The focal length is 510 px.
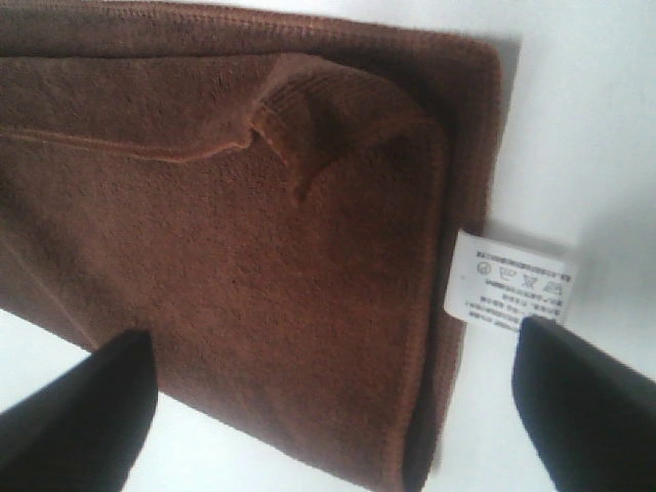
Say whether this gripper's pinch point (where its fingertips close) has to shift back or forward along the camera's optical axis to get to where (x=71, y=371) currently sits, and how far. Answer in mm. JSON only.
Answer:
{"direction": "back", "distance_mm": 27}

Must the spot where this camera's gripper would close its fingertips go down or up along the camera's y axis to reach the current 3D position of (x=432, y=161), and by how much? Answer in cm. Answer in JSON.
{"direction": "up", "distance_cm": 5.1}

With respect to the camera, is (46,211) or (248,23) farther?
(46,211)

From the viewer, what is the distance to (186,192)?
20.1 cm

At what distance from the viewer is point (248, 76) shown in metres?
0.17

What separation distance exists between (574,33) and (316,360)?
13.3cm

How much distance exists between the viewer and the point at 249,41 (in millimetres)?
170

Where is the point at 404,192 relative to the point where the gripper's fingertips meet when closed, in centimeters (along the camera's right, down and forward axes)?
(2.3, -4.2, 3.7)

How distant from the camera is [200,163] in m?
0.19

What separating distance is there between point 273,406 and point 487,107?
0.14 m

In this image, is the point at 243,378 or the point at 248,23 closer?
the point at 248,23

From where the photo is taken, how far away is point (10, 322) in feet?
0.96

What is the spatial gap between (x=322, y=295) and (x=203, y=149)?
68 mm

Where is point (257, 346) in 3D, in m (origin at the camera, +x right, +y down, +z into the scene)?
(-0.028, 0.047, 0.202)

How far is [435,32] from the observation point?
14.4cm

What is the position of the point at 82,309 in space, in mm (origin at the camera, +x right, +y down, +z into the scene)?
(-116, 38, 243)

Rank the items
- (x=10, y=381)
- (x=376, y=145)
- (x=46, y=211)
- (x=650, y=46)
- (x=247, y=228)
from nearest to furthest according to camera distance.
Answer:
(x=650, y=46) < (x=376, y=145) < (x=247, y=228) < (x=46, y=211) < (x=10, y=381)

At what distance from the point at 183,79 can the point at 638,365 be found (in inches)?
6.65

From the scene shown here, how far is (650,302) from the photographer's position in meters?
0.14

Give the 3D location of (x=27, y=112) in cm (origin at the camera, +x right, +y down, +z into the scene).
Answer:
(-12.9, -5.0, 22.2)

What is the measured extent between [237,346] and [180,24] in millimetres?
123

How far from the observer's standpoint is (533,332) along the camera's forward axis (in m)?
0.11

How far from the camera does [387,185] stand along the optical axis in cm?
15.9

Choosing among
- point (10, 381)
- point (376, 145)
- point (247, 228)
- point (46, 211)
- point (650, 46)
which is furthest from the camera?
point (10, 381)

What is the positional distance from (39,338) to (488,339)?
242 mm

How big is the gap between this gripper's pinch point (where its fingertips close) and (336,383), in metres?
0.07

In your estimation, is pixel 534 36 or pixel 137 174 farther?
pixel 137 174
